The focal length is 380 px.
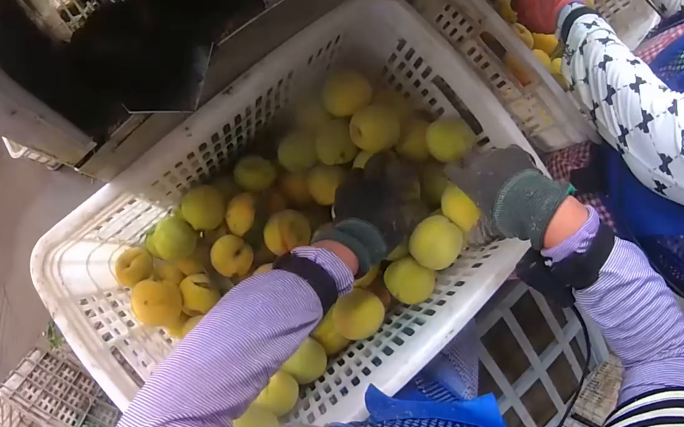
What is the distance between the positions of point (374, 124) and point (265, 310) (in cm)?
28.1

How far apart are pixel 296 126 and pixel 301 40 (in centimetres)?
16.3

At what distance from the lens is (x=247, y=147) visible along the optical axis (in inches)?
20.95

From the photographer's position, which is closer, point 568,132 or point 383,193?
point 383,193

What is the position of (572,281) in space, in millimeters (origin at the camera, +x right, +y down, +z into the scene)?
(213, 60, 296)

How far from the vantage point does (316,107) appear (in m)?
0.509

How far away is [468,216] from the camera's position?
1.436 ft

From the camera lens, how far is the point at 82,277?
0.368m

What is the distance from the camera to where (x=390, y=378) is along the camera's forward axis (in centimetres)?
35.4

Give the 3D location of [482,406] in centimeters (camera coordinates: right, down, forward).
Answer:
(14.8, 19.6, 33.5)

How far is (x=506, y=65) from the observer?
0.483 metres

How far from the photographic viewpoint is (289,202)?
0.556 metres

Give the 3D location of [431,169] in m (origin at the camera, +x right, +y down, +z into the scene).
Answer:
(0.121, -0.060, 0.501)

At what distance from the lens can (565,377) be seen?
4.567 ft

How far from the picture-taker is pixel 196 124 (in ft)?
1.103

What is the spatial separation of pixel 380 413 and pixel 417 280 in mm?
192

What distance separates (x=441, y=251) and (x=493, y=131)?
6.31 inches

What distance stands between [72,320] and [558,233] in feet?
1.488

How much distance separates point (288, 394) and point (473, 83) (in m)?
0.430
